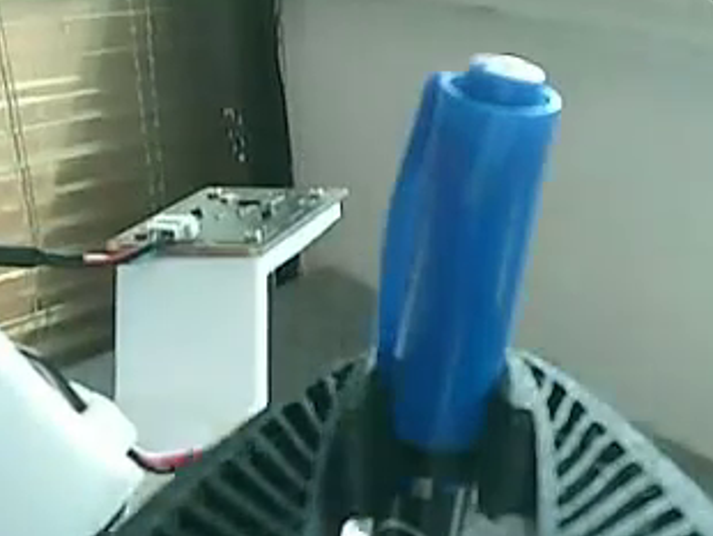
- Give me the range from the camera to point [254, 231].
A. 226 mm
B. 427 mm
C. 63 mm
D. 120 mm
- A. 226 mm
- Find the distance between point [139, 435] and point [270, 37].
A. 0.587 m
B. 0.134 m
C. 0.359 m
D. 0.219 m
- A. 0.587 m
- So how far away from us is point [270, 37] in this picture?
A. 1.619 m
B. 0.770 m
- B. 0.770 m
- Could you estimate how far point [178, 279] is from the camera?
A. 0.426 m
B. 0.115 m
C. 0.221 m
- C. 0.221 m
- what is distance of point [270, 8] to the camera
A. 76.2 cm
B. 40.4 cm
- A. 76.2 cm
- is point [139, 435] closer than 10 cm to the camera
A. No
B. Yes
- A. No
